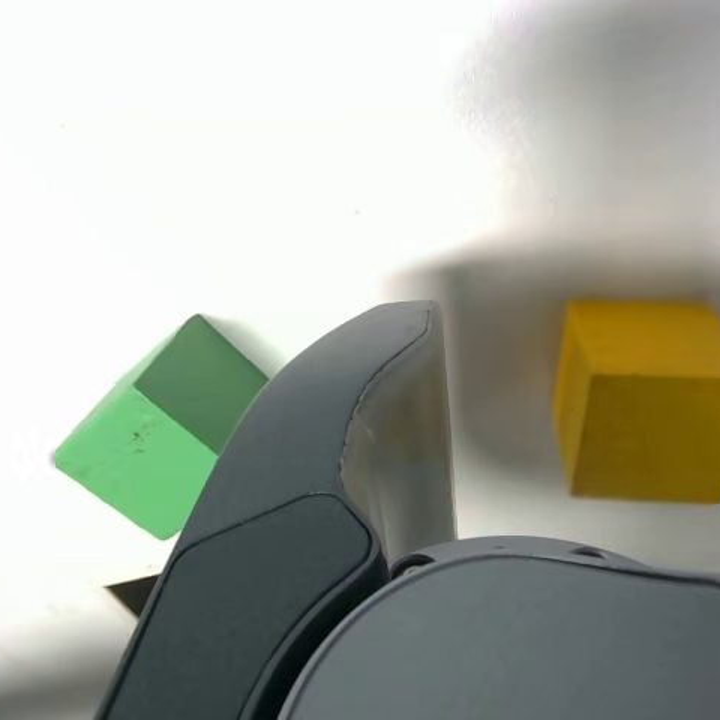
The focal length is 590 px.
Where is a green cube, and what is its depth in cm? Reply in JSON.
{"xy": [144, 450], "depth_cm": 15.2}
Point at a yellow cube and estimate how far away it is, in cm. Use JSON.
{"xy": [657, 383], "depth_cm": 13.0}
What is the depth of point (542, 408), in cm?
18.8
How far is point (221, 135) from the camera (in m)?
0.149
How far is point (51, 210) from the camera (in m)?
0.161
